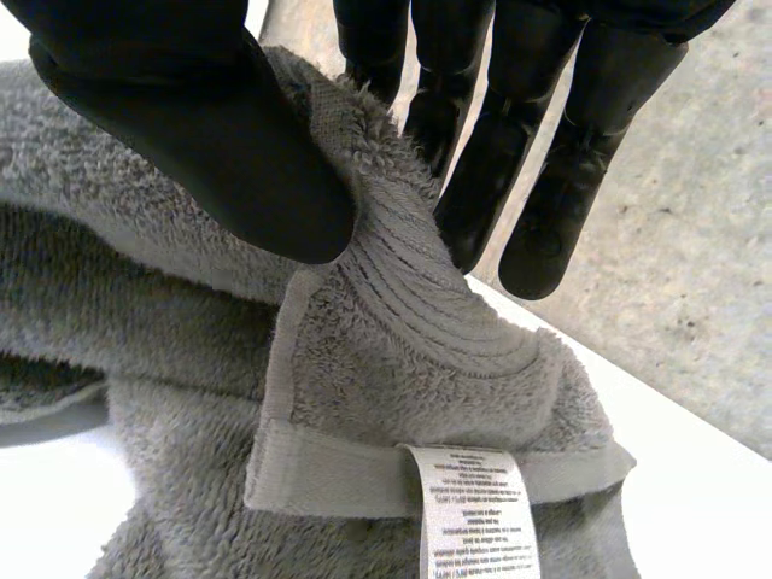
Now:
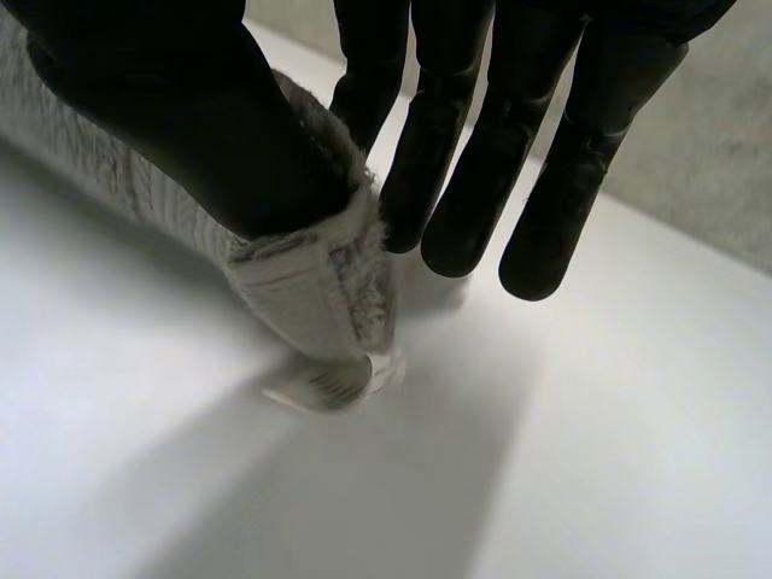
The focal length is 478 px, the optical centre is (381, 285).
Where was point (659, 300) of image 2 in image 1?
out of view
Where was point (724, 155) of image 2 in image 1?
out of view
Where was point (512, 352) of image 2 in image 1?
out of view
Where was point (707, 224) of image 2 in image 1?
out of view
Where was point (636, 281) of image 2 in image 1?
out of view
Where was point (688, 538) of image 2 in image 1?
out of view
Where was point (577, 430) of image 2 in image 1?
out of view
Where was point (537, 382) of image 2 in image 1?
out of view
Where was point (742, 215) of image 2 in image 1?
out of view
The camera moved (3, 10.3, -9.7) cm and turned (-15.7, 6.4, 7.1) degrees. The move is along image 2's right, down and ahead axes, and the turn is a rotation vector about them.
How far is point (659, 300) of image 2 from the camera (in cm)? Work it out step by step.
In image 1: out of view, so can't triangulate
Depth ≈ 45.4 cm
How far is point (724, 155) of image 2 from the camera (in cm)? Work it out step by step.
In image 1: out of view, so can't triangulate
Depth ≈ 53.2 cm
